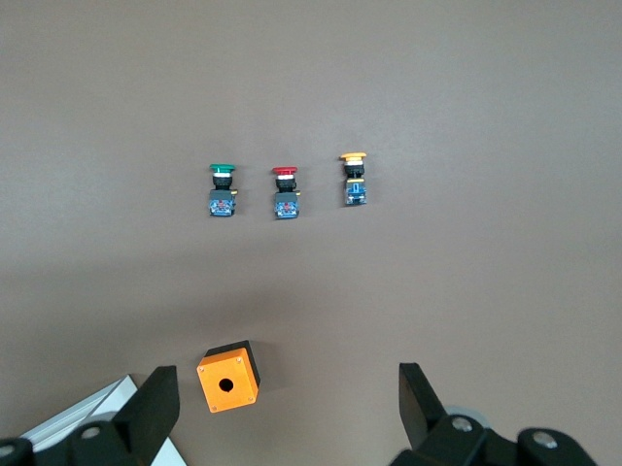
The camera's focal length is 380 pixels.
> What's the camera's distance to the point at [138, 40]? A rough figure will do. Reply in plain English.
That's 56 centimetres.
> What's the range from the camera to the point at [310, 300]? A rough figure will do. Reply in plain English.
About 61 centimetres from the camera.
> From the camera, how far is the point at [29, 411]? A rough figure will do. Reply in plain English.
It's roughly 63 centimetres from the lens.
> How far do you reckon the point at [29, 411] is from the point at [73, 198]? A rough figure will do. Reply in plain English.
My estimate is 37 centimetres.
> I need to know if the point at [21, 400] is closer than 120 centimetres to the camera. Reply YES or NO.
YES
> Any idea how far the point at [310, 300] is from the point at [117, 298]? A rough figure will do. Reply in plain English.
Somewhere around 32 centimetres.
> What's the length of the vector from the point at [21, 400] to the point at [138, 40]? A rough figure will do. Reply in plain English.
Roughly 62 centimetres.
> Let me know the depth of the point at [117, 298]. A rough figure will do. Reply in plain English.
The point at [117, 298] sits about 61 centimetres away.
